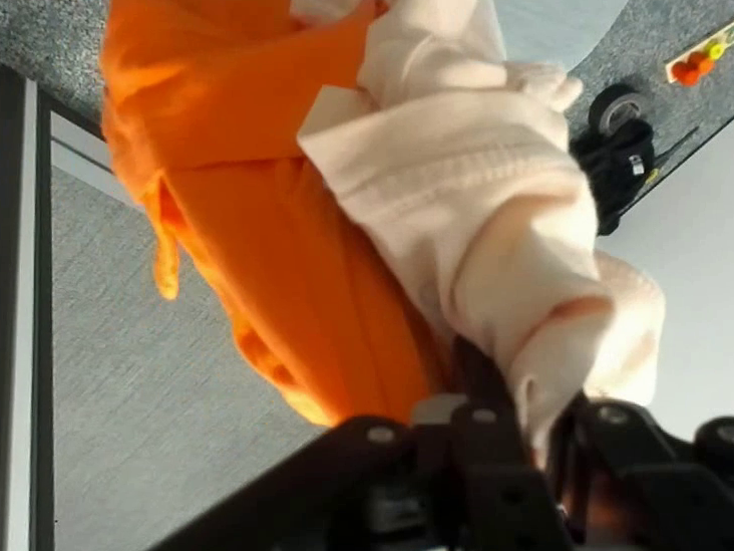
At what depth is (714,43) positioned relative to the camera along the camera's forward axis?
1654mm

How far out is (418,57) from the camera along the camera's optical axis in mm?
168

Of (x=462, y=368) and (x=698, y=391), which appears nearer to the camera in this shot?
(x=462, y=368)

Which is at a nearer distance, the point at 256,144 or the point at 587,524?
the point at 587,524

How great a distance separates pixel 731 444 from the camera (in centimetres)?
11.8

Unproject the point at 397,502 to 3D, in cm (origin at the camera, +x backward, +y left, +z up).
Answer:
(-11.9, -0.5, -3.7)

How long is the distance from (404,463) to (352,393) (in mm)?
45

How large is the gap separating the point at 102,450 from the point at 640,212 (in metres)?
1.537

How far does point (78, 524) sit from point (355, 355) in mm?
2236

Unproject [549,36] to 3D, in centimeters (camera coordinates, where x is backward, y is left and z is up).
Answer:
(-94.3, -23.4, 30.6)

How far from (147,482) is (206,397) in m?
0.369

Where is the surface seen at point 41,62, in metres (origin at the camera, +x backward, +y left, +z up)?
(-1.251, 0.548, 0.359)

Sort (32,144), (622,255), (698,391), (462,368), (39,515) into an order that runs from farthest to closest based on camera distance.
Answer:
(622,255), (698,391), (32,144), (39,515), (462,368)

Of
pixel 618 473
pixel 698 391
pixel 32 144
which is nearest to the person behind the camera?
pixel 618 473

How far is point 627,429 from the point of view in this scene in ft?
0.404

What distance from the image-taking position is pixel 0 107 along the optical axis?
1162 mm

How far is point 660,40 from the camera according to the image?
1619mm

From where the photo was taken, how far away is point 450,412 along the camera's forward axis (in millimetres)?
132

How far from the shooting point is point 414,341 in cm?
16.8

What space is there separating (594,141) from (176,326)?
1064mm

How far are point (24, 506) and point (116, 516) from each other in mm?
1625

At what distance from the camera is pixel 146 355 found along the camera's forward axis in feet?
5.822

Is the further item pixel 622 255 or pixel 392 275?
pixel 622 255
